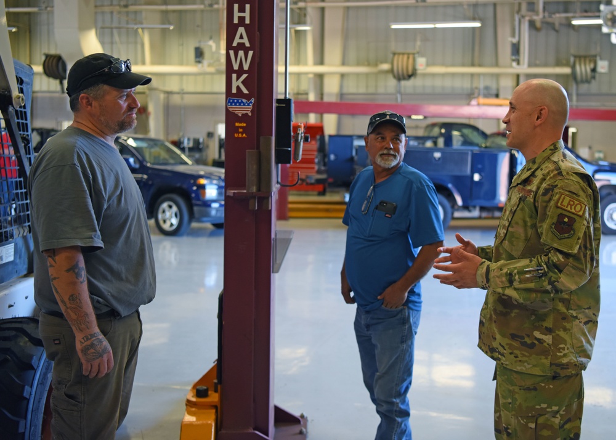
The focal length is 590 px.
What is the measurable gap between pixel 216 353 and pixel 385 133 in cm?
241

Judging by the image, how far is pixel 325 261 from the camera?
7945 mm

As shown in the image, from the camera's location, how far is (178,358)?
14.0ft

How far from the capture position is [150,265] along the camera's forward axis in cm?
222

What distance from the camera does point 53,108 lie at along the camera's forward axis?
20.4 m

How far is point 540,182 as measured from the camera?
6.45 ft

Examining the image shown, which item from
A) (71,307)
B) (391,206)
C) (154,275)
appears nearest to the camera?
(71,307)

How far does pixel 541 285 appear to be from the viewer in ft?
6.06

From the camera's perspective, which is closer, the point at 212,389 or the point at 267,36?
the point at 267,36

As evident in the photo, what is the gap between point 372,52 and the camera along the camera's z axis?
18.8 m

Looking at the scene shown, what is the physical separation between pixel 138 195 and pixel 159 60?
17768 mm

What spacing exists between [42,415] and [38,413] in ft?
0.45

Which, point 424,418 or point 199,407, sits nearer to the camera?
point 199,407

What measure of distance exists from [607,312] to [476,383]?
2546 millimetres

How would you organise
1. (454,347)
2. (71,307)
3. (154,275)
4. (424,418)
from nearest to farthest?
(71,307)
(154,275)
(424,418)
(454,347)

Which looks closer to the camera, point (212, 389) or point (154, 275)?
point (154, 275)

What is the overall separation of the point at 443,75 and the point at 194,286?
1458 centimetres

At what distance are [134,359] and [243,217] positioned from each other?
29.5 inches

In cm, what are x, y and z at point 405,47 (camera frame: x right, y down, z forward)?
(306, -543, 1864)

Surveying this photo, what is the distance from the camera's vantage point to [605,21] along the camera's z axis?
38.1 feet

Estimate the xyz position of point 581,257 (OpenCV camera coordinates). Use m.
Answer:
(0.85, 0.12, 1.84)

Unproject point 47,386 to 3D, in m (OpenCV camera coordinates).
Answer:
(-1.05, 0.67, 2.39)

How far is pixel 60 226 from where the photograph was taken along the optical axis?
1.85 meters
